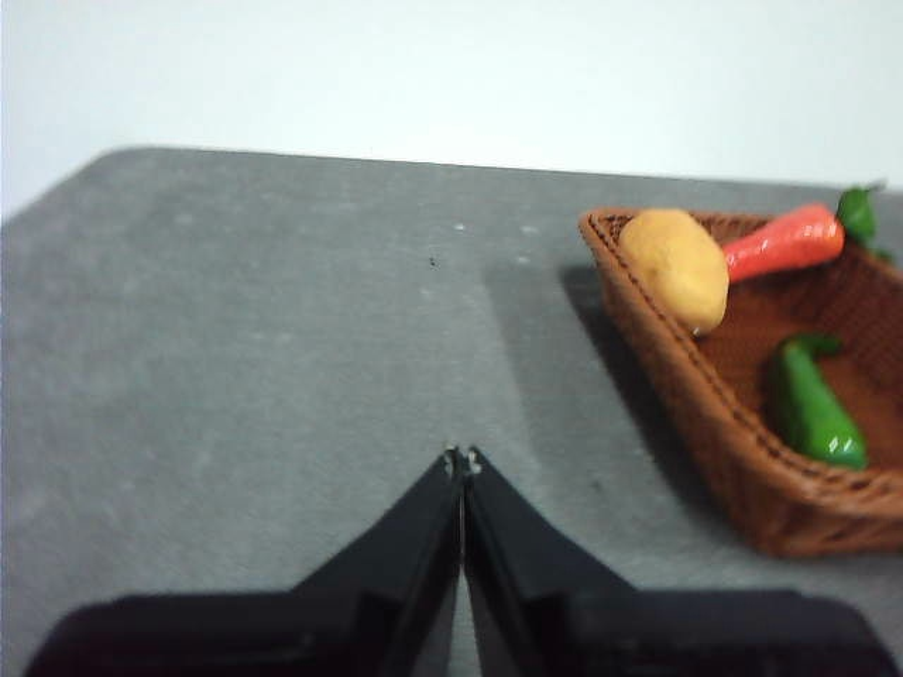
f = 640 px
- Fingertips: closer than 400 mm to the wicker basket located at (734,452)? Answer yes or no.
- Yes
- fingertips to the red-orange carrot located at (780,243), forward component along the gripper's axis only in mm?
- 319 mm
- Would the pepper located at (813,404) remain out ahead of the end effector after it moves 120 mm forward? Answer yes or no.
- Yes
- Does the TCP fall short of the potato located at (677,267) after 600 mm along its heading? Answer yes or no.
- No
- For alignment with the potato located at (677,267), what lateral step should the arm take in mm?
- Right: 128 mm
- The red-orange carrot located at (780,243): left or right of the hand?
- Right
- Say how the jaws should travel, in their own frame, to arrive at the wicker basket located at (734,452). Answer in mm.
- Right: 105 mm, down: 56 mm, forward: 102 mm
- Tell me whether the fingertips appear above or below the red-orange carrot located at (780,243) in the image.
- Below
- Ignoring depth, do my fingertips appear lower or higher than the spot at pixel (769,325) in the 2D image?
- Lower
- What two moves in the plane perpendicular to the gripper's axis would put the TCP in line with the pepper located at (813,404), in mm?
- Right: 169 mm, down: 66 mm
